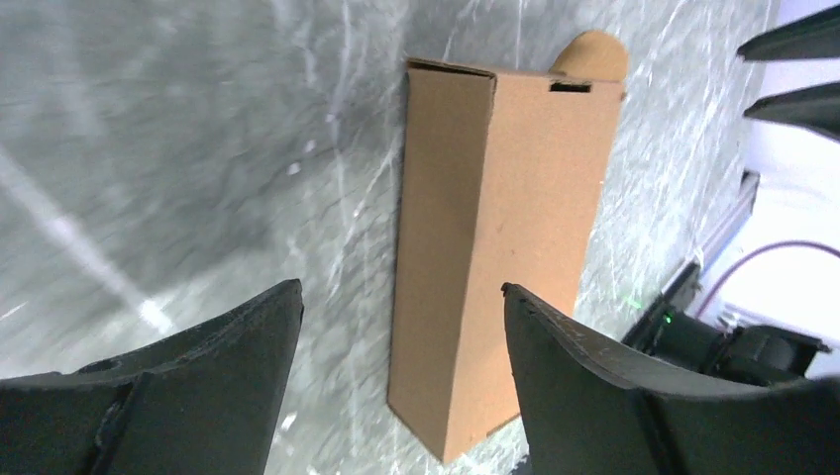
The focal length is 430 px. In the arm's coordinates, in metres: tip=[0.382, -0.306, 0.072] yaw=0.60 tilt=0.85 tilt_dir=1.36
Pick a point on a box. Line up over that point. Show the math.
Box: pixel (511, 131)
Spot straight below the gripper: (332, 249)
Gap right in the image: about 0.046 m
Gap up in the image: about 0.052 m
Image right, in the arm's axes = (cos(yaw), sin(yaw)) = (cos(0.60), sin(0.60)) = (0.825, 0.565)
Image up, in the arm's axes = (-sin(yaw), cos(yaw)) = (-0.565, 0.825)
Move = gap right * image right + gap up * image up = 0.046 * (0.825, 0.565) + 0.052 * (-0.565, 0.825) = (0.009, 0.069) m
New position = tip + move = (0.382, -0.306) + (0.009, 0.069) = (0.391, -0.237) m
Distance to move = sqrt(0.009^2 + 0.069^2) = 0.070 m
Lined up before the move (within 0.02 m)? 0.070 >= 0.02, so no
